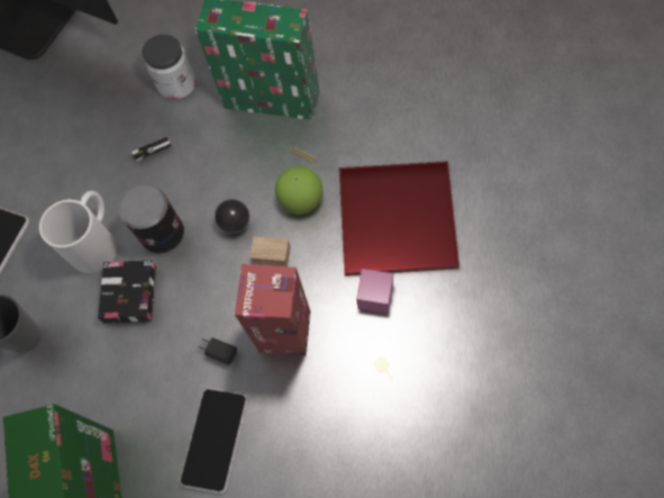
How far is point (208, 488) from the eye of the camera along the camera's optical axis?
3.626 ft

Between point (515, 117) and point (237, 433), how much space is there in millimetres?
706

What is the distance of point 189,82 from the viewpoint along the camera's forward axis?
4.414ft

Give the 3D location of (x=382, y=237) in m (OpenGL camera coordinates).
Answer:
(0.083, 0.018, -1.237)

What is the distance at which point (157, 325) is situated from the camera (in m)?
1.213

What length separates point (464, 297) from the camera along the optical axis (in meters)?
1.192

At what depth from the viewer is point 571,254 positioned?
1.205 meters

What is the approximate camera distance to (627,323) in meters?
1.156

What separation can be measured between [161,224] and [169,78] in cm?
28.5

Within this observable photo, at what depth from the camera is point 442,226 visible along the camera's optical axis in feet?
4.059

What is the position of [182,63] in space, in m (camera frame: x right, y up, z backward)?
(-0.251, 0.313, -1.298)

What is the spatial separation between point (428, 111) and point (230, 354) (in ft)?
1.779

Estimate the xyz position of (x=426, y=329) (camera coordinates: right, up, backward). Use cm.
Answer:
(14.8, -12.7, -117.7)

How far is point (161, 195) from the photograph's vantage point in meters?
1.175

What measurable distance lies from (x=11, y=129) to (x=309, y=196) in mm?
561

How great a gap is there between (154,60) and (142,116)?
0.121m

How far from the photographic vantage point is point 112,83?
139.1 cm
